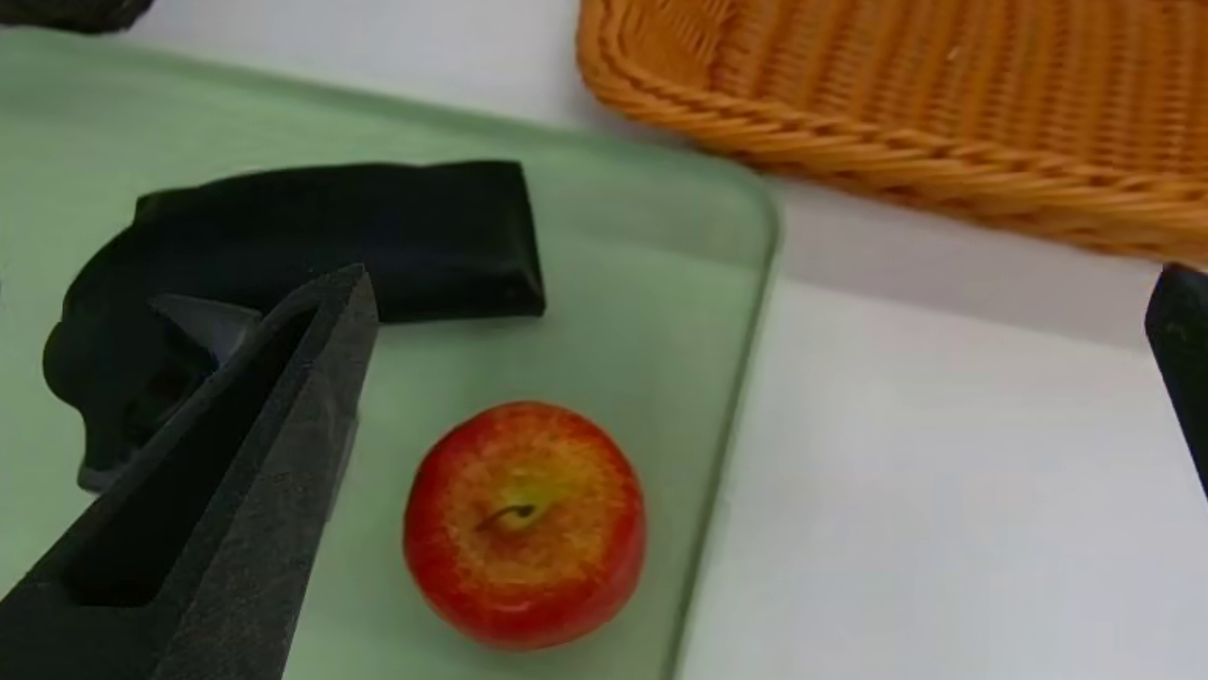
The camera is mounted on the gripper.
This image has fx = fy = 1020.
true width of the apple ... 0.07 meters
